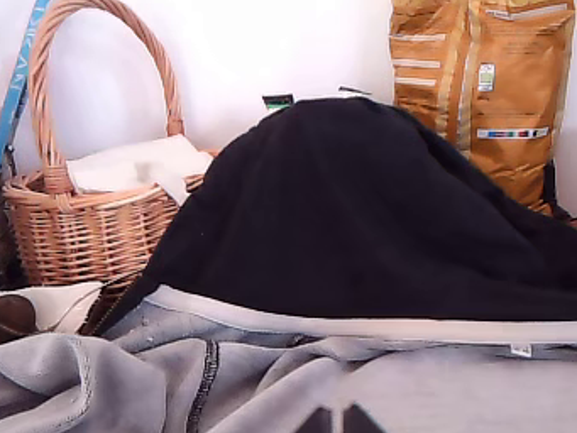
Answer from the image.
* **shallower of point (193, 19) and point (24, 296):** Point (24, 296)
* **point (19, 396) observed depth:** 42.4 centimeters
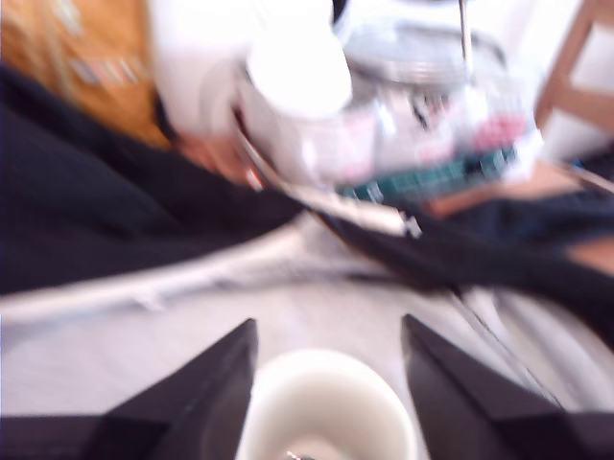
* **shallower of point (152, 408) and point (154, 194):** Point (152, 408)
* **point (306, 114) observed depth:** 35.9 centimeters
